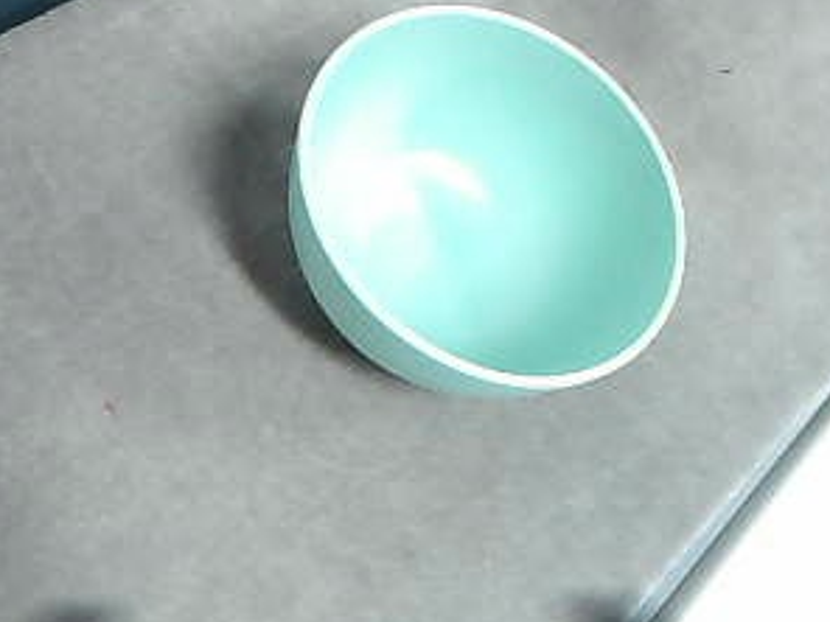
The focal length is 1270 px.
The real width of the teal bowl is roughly 117 mm.
